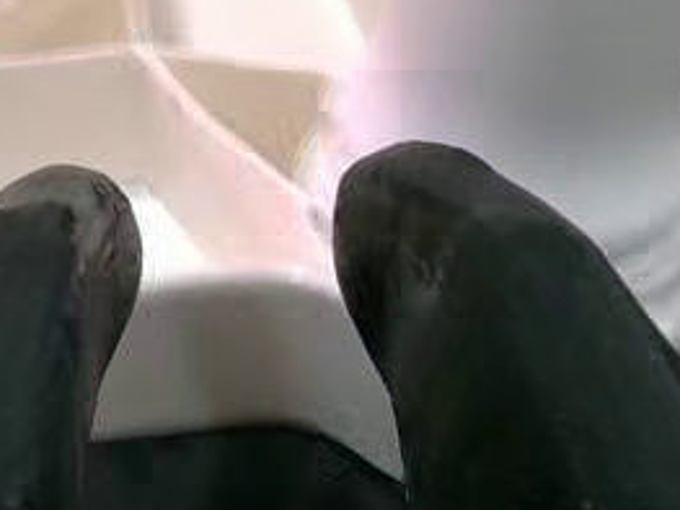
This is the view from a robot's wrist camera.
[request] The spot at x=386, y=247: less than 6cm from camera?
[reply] No
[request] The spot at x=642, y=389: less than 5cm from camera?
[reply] No
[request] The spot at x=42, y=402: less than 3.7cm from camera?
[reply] No
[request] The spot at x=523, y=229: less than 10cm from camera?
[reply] Yes
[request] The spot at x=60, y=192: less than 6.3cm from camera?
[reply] No
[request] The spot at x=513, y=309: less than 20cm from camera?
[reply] Yes
